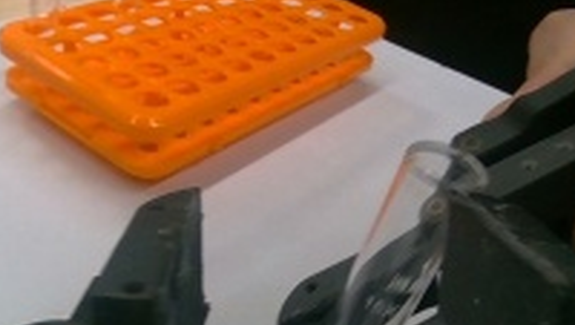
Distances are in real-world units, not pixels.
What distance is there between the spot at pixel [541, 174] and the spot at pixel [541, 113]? 18 mm
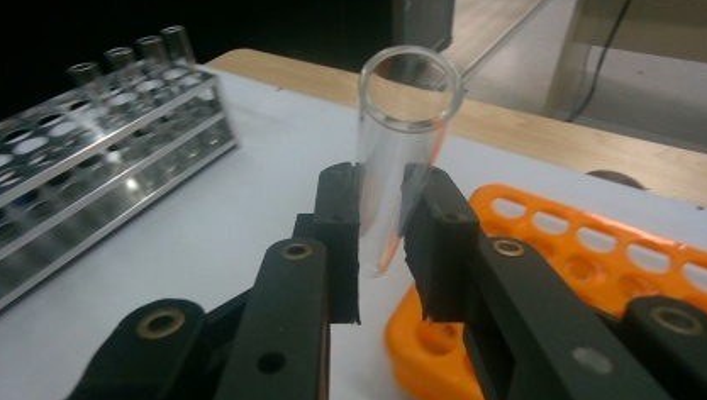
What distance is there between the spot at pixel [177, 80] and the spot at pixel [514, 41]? 2217 mm
